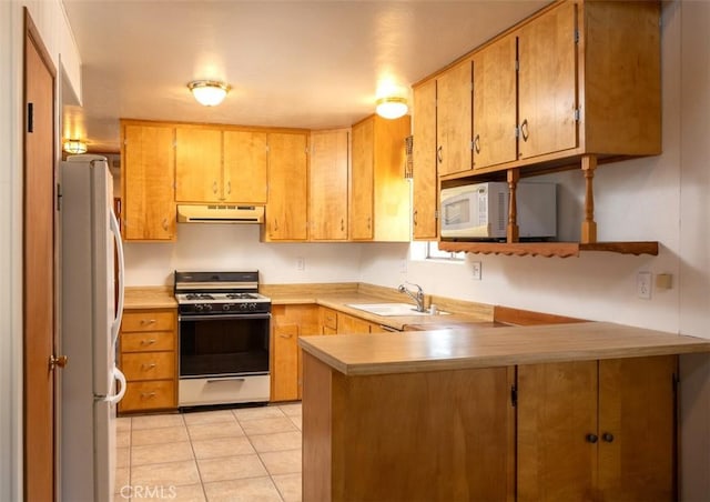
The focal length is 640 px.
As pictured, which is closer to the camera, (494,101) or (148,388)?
(494,101)

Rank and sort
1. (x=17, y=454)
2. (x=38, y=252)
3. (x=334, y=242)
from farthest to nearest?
(x=334, y=242) → (x=38, y=252) → (x=17, y=454)

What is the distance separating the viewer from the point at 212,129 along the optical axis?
17.3ft

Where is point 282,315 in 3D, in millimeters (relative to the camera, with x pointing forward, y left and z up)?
(5320, 608, -543)

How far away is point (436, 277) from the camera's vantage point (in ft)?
14.9

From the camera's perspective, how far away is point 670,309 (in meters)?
2.55

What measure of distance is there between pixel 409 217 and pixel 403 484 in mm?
3003

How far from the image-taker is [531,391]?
230cm

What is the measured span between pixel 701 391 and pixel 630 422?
0.96 feet

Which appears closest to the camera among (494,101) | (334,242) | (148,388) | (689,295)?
(689,295)

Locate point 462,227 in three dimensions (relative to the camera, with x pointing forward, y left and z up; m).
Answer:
(3.34, -0.56, 0.13)

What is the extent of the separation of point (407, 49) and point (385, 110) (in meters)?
1.01

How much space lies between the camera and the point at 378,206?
496 centimetres

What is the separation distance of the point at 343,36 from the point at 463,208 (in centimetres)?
105

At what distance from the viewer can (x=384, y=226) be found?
4965 mm

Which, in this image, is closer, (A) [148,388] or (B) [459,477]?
(B) [459,477]

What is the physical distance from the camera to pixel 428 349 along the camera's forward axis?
2328 mm

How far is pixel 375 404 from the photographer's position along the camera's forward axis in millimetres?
2145

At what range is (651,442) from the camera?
2459mm

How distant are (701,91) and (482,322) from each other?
5.73 feet

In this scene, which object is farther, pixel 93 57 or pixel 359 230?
pixel 359 230

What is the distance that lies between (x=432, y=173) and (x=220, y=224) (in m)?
2.54

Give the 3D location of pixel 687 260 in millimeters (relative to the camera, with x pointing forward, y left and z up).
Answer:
(2479, -1295, -37)
